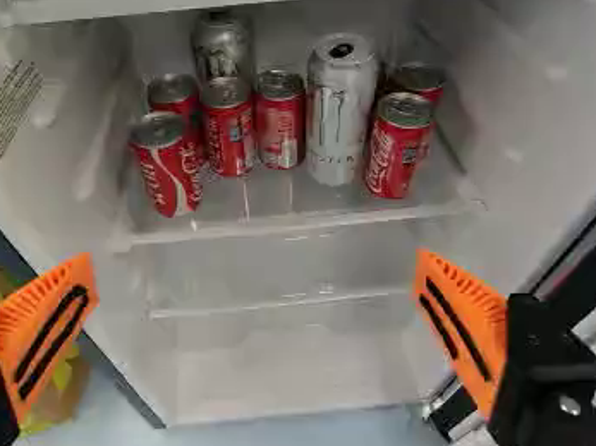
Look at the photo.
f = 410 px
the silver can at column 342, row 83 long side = 15.6cm.
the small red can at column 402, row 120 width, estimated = 5.2cm.
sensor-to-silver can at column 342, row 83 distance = 36.0cm.
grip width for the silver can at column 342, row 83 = 5.7cm.
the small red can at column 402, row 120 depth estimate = 37.5cm.
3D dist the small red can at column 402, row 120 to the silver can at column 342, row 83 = 6.8cm.
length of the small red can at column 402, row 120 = 11.0cm.
